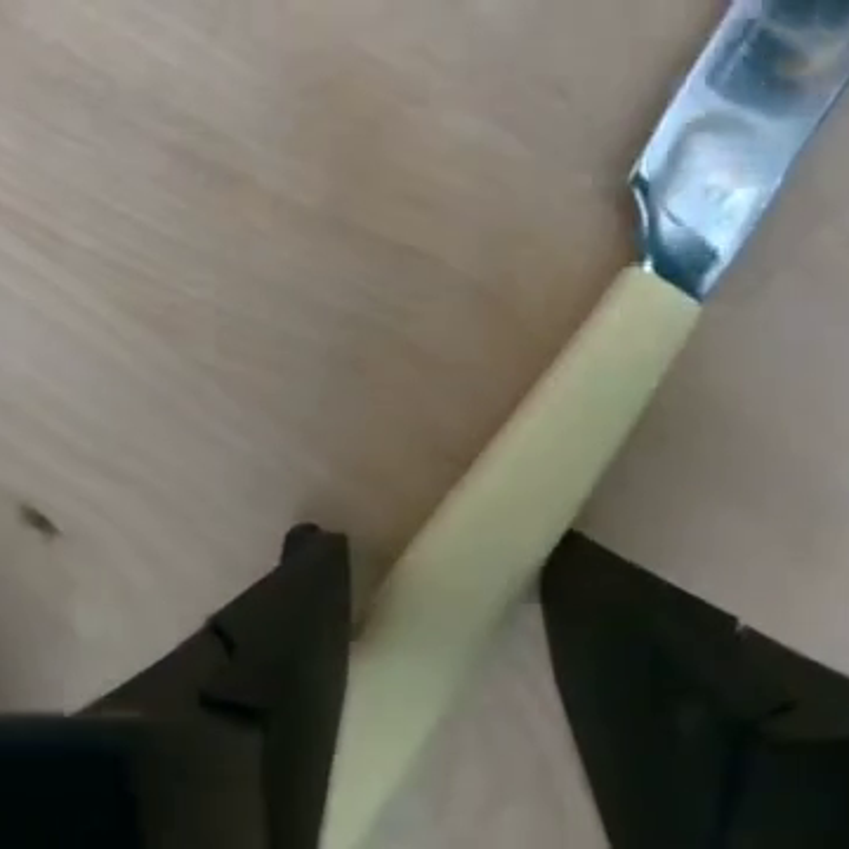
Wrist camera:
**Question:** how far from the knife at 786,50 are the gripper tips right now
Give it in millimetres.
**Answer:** That's about 74 mm.

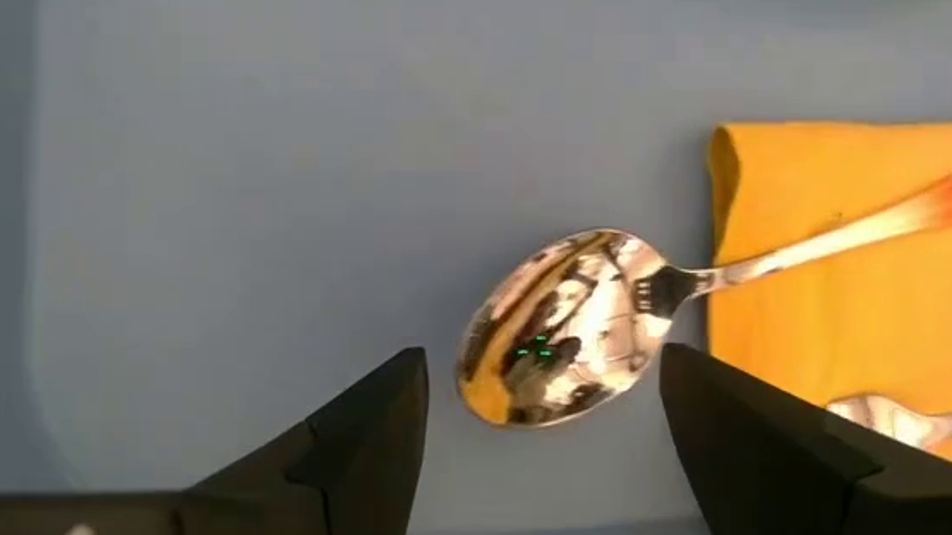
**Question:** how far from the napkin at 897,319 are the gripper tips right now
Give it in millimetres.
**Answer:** That's about 130 mm.

